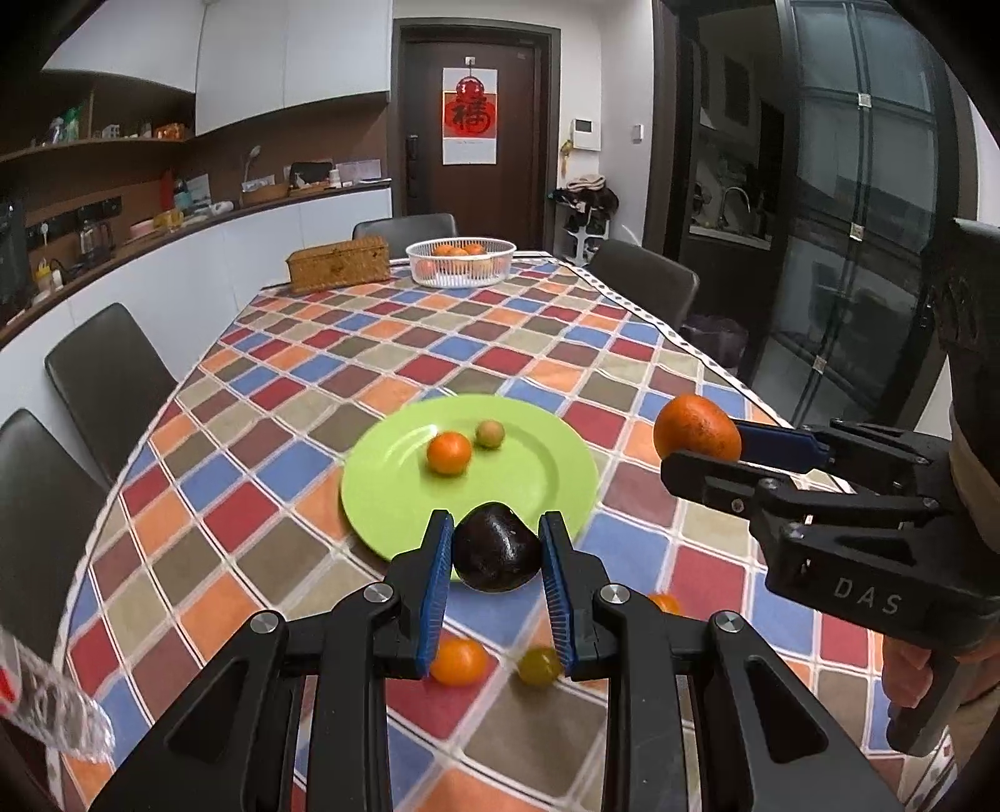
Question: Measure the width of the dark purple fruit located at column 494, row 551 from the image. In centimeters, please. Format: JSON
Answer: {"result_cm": 2.7}

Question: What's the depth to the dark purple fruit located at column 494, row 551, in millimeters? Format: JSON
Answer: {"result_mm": 105}

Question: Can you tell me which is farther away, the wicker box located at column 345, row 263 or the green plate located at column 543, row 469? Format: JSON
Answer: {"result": "wicker box"}

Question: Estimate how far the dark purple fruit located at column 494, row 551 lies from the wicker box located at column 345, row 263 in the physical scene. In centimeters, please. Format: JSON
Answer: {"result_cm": 89.0}

